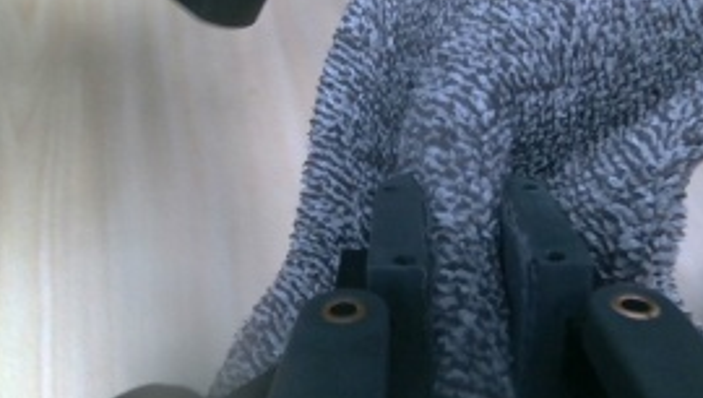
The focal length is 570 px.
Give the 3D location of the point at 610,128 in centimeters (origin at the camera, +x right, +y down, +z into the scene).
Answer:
(4.2, -1.1, 8.7)

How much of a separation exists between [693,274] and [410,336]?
14.2 cm

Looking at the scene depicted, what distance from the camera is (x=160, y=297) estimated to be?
20.8cm

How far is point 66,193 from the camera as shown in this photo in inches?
9.47

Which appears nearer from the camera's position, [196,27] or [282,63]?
[282,63]

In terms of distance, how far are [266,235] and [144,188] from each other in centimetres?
5.8

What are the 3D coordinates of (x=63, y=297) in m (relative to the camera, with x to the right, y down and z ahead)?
(-0.104, 0.036, 0.218)

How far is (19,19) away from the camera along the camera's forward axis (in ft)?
0.988

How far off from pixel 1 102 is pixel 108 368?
14.8 centimetres

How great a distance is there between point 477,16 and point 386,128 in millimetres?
24

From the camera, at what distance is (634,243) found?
80mm

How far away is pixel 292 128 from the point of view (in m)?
0.229

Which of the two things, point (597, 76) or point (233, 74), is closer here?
point (597, 76)

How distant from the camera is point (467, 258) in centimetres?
7.9

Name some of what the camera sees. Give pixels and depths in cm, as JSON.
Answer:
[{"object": "grey knitted sock", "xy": [535, 136], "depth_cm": 8.8}]

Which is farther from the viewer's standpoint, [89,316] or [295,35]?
[295,35]

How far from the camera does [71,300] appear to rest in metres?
0.217

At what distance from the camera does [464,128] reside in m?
0.084
